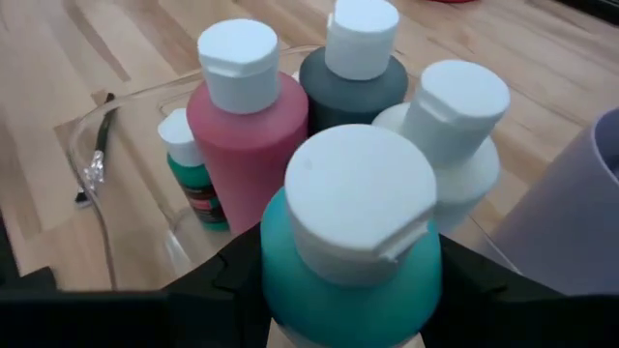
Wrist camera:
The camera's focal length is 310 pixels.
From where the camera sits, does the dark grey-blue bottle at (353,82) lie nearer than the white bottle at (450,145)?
No
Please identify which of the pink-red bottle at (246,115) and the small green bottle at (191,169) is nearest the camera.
pink-red bottle
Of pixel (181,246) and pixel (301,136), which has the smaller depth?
pixel (301,136)
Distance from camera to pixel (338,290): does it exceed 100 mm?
No
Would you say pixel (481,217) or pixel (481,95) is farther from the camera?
pixel (481,217)
